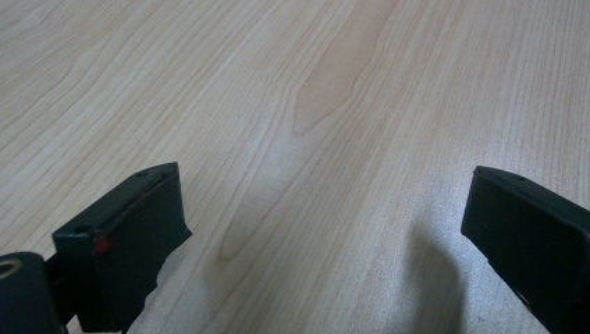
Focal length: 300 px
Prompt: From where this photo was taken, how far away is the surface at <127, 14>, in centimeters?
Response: about 18.0 centimetres

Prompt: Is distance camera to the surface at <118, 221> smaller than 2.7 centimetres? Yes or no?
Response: no

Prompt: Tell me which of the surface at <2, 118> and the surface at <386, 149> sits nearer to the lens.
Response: the surface at <386, 149>

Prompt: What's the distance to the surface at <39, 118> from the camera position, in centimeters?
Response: about 14.4 centimetres

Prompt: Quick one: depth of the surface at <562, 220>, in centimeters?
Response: about 6.0 centimetres

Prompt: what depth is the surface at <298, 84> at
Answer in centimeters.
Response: about 14.4 centimetres

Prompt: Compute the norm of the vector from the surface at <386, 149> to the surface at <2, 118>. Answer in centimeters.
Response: about 18.0 centimetres

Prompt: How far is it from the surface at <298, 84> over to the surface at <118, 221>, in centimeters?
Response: about 10.4 centimetres

